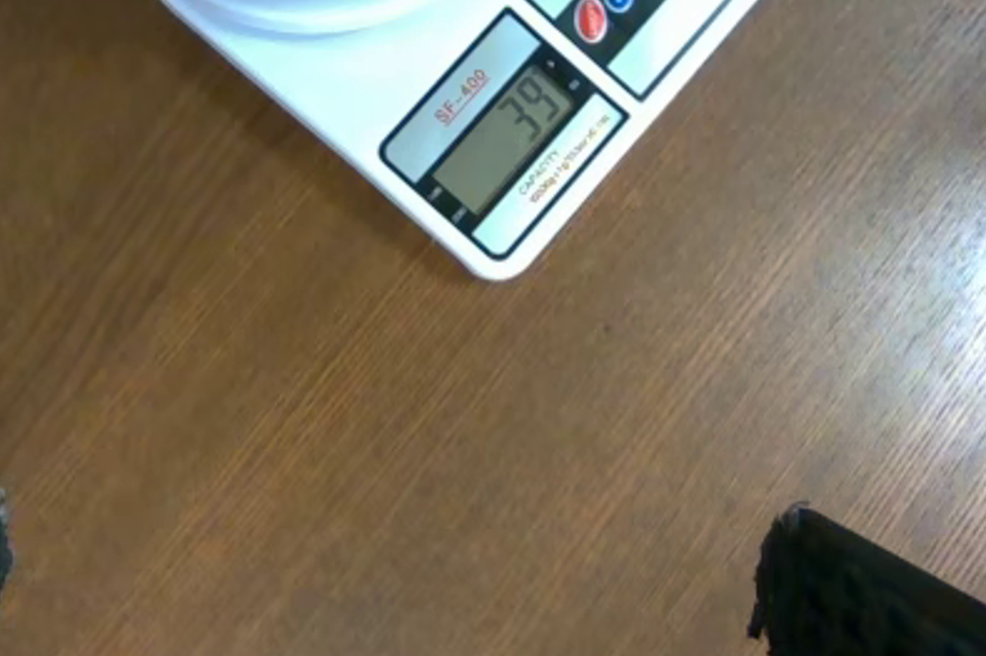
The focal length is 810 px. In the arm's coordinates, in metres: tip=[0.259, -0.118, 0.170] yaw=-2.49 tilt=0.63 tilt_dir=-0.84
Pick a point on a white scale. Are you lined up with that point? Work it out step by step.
White scale: at (577, 106)
Where the gripper would land if lowered vertically: (421, 451)
Offset right in the picture ≈ 0.053 m
Offset up in the picture ≈ 0.116 m
Picture right, in the arm's axes = (cos(yaw), sin(yaw)) = (cos(-2.49), sin(-2.49)) = (-0.795, -0.606)
Picture up, in the arm's axes = (-sin(yaw), cos(yaw)) = (0.606, -0.795)
Move = offset right × picture right + offset up × picture up = 0.053 × (-0.795, -0.606) + 0.116 × (0.606, -0.795) = (0.028, -0.124) m
Target = tip + move = (0.259, -0.118) + (0.028, -0.124) = (0.287, -0.242) m
Distance to move = √(0.028² + (-0.124)²) = 0.127 m
Lined up (within 0.02 m)? 0.127 ≥ 0.02, so no
